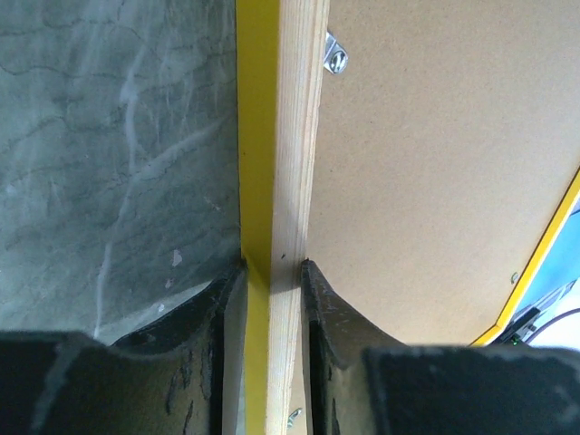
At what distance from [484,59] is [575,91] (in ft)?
0.403

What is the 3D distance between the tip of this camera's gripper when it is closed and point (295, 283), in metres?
0.011

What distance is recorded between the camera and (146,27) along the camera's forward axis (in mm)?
92

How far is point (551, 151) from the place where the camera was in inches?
10.68

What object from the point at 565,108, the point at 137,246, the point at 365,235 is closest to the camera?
the point at 137,246

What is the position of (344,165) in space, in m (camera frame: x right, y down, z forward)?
(0.021, -0.020, 0.149)

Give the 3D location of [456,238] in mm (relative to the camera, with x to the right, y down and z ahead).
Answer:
(106, 14, 249)

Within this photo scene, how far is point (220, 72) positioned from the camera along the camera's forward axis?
0.109 m

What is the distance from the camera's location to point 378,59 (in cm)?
13.2

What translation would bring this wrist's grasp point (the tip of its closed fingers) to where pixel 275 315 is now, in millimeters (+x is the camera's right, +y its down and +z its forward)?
(0, 20, 5)

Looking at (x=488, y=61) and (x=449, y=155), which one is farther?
(x=449, y=155)

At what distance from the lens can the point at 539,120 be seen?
0.762ft

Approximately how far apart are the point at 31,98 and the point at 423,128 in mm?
140

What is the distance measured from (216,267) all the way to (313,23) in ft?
0.294

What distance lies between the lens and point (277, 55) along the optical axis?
98 millimetres

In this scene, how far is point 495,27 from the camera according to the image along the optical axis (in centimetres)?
16.0

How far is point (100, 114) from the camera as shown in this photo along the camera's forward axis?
96mm

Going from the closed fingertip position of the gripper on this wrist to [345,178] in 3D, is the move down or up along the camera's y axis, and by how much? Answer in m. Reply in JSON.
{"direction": "up", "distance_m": 0.033}

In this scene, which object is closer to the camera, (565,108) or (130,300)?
(130,300)

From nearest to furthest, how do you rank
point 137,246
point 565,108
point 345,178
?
point 137,246 → point 345,178 → point 565,108

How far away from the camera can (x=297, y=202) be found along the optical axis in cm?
12.9

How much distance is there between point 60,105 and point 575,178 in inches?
15.26

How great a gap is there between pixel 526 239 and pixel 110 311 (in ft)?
1.146

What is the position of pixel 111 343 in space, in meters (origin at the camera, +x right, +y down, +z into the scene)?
(-0.062, 0.043, 0.134)

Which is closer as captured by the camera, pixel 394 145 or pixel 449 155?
pixel 394 145

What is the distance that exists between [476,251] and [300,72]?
23.2 centimetres

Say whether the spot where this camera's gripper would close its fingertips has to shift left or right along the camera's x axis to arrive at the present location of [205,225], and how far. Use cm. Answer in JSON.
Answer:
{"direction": "left", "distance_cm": 2.3}
